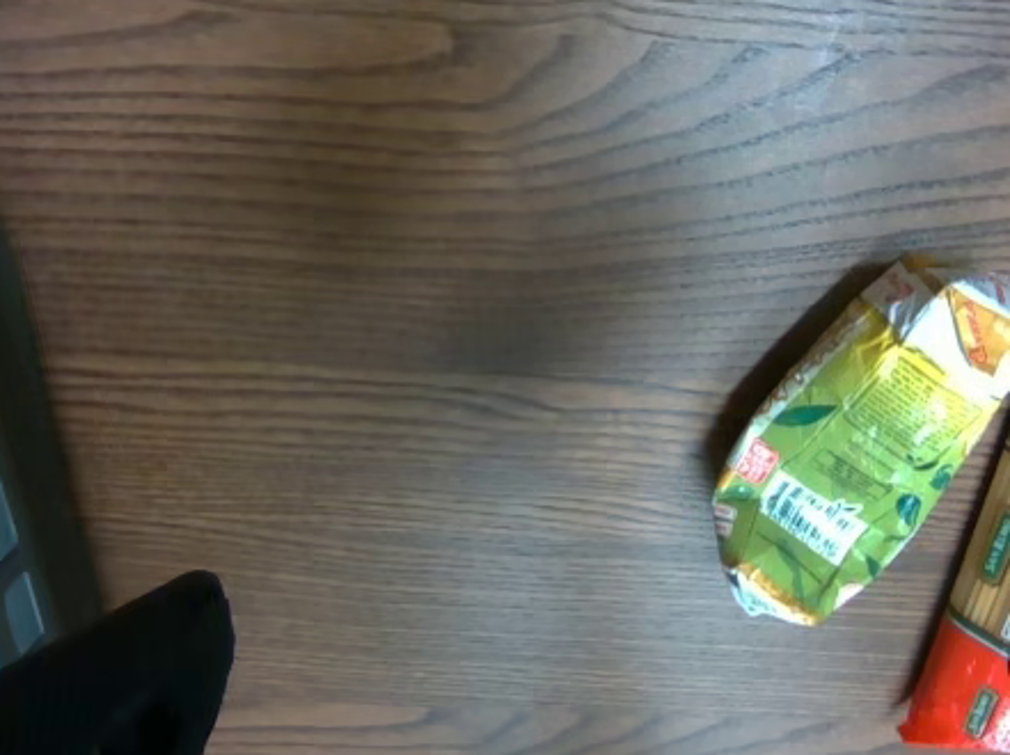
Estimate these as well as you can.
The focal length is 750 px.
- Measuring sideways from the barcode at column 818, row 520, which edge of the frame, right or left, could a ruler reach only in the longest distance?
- left
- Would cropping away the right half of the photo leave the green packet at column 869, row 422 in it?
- no
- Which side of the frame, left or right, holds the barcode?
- right
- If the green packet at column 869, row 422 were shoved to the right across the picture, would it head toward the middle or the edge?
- the edge
